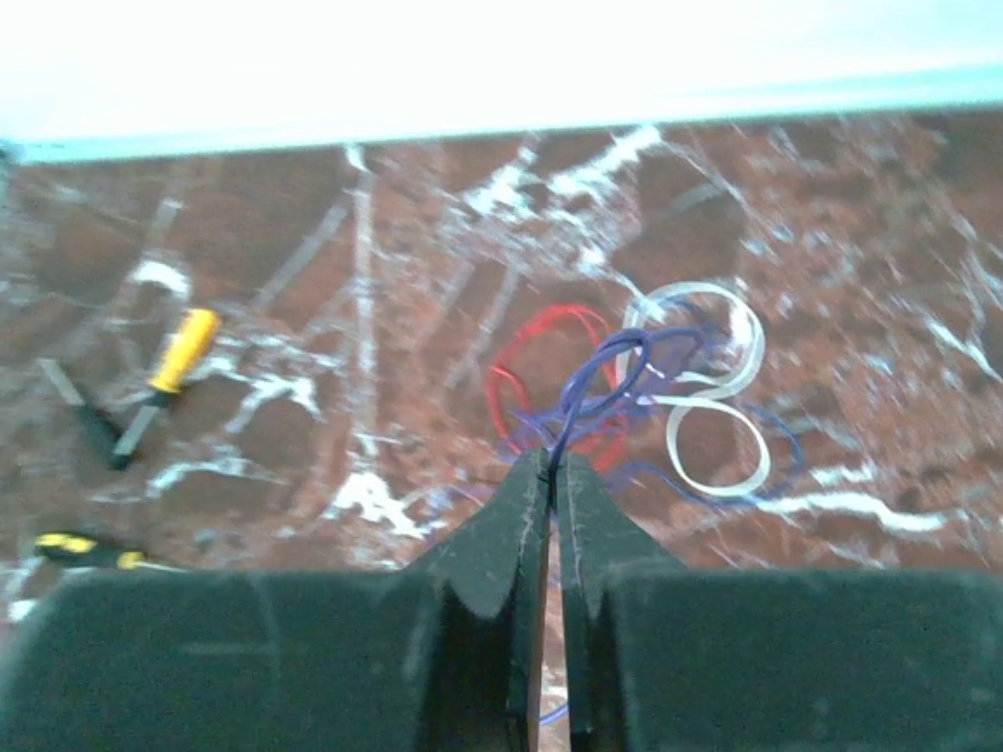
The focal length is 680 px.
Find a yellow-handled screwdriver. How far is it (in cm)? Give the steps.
Pixel: (198, 330)
Endpoints: (116, 462), (211, 310)
Span in the image = √((211 − 116)² + (462 − 310)²) = 179 px
True span ≈ 14.0 cm
Depth = focal length × true span ÷ span in the image = 680 × 14.0 ÷ 179 = 53.2 cm
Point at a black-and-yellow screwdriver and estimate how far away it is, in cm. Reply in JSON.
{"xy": [63, 547], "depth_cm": 51.2}
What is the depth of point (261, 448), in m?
0.518
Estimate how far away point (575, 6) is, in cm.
44.6
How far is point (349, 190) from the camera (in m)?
0.563
